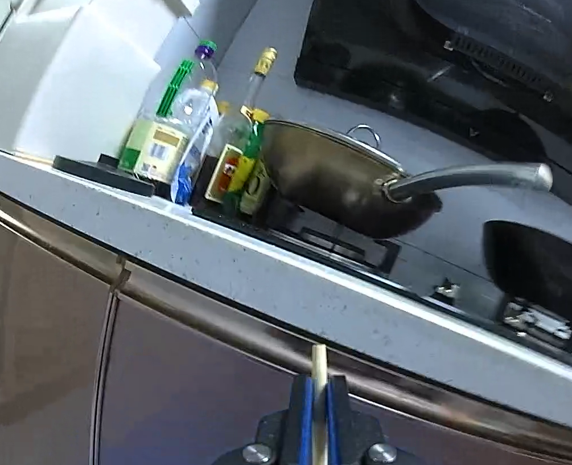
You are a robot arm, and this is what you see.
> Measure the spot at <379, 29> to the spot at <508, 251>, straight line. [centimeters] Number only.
52.7
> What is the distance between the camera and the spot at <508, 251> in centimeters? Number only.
47.1
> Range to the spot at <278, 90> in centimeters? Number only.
85.8
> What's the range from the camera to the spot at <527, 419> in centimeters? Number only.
21.0
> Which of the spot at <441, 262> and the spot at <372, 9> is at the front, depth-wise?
spot at <372, 9>
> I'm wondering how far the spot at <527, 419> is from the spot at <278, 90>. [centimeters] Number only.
86.1
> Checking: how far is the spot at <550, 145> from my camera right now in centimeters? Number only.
63.3
